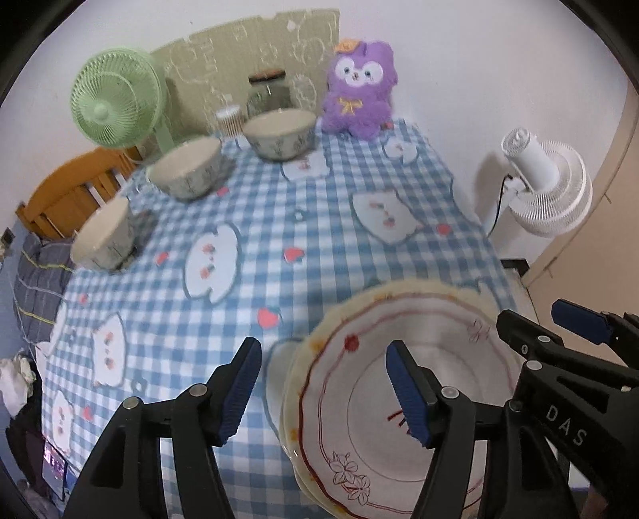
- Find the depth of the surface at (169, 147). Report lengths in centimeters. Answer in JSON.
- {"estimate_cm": 39.9}
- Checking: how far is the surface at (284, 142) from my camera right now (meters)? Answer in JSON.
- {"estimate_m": 0.322}
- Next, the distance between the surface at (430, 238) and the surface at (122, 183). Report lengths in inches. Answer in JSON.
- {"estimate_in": 33.4}
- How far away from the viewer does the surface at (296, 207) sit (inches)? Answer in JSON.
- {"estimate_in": 12.5}
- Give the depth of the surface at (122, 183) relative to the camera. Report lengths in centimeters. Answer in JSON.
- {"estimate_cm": 53.8}
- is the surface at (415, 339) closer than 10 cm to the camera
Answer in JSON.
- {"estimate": false}
